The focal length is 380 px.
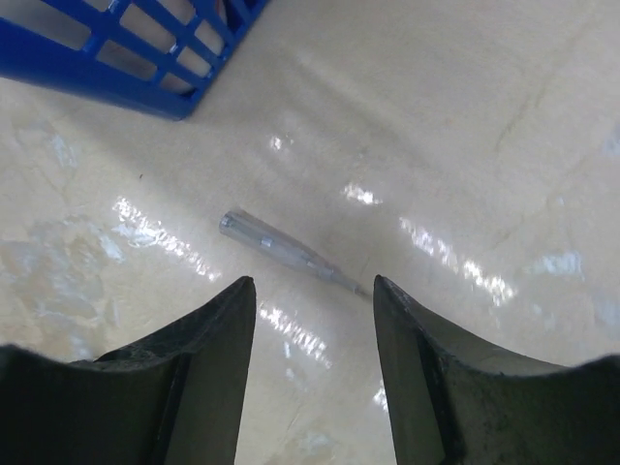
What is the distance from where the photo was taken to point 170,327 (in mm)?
92

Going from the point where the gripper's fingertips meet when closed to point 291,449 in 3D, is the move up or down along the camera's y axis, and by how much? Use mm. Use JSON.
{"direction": "down", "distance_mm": 111}

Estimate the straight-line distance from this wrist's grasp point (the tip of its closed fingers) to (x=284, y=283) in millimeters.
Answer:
80

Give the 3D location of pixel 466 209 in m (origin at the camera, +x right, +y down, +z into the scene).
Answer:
(0.083, -0.016, 0.211)

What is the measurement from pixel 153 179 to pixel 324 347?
146 millimetres

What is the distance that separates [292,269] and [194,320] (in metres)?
0.129

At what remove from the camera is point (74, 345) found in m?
0.247

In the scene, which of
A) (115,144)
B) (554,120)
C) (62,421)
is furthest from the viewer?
(115,144)

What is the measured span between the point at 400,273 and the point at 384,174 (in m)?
0.057

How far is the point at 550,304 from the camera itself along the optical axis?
20.7cm

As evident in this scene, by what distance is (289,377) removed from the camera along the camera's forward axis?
229mm

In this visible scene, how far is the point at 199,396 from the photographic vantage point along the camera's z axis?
7.6cm

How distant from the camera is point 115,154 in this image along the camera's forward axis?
23.7 centimetres

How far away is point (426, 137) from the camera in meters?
0.212

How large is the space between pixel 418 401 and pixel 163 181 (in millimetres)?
203

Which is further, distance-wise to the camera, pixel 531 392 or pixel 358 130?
pixel 358 130

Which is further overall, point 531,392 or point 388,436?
point 388,436

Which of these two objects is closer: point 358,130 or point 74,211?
point 358,130

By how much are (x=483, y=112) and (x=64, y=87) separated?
0.643ft

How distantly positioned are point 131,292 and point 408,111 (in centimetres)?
20.0

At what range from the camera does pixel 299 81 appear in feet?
0.720

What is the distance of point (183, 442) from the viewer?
0.227 ft

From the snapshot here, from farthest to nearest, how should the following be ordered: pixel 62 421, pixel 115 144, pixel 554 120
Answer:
pixel 115 144 → pixel 554 120 → pixel 62 421

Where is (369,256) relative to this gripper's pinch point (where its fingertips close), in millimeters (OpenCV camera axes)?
(31, -8, 70)

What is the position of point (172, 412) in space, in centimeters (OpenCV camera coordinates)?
(-2.4, 2.9, 6.3)

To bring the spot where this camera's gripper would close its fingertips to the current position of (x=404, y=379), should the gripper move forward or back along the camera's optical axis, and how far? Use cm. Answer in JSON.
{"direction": "back", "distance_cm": 5.4}

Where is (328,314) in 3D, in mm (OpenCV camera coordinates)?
(7, 44, 224)
